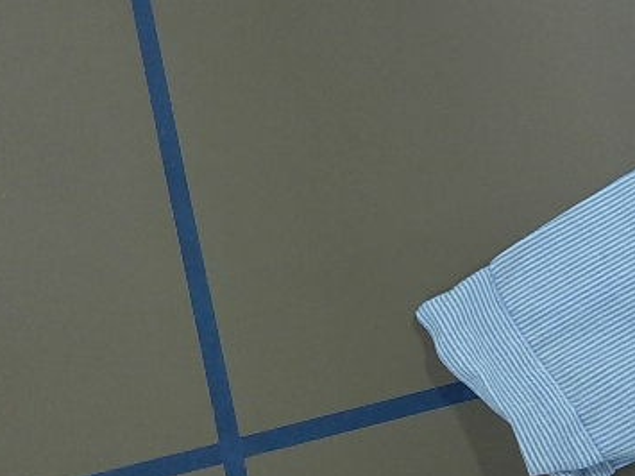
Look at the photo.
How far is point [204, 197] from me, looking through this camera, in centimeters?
Roughly 43.3 centimeters.
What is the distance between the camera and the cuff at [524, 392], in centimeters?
It's about 38.4 centimeters away.
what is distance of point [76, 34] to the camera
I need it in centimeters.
Maybe 45.9 centimeters.
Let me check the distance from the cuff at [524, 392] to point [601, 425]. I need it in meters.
Around 0.038 meters, point to point.
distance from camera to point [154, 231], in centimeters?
Looks like 43.2 centimeters.
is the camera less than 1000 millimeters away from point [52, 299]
yes
